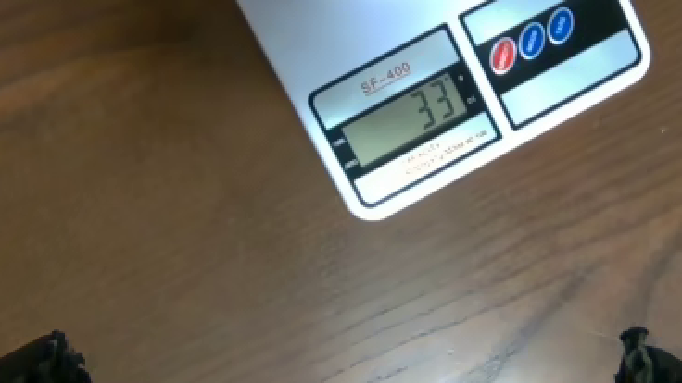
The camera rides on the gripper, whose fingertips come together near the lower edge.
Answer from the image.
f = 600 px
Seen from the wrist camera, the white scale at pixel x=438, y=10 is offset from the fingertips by 4cm right.
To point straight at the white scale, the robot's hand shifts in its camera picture up.
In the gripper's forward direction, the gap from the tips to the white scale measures 19cm.
